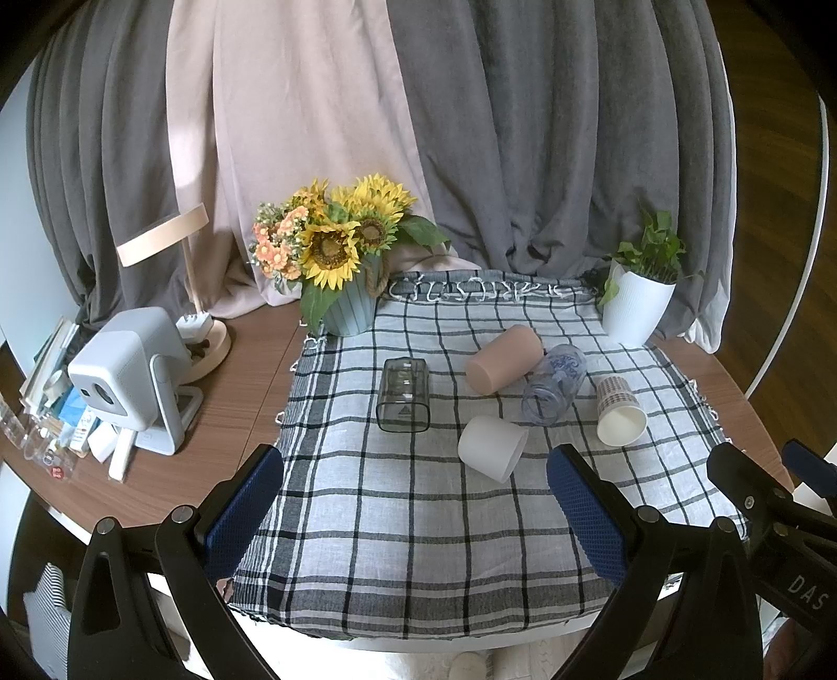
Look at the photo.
Query: Is the white cup @ (491, 448) sitting left or right of the white plant pot @ (635, 306) in the photo?
Result: left
Query: If a person carried the white plant pot @ (635, 306) to the white cup @ (491, 448), would they be moving it farther from the camera or closer to the camera?
Result: closer
Query: Is the pink cup @ (503, 359) too wide relative to a 0.033 m gripper opening? Yes or no?
Result: yes
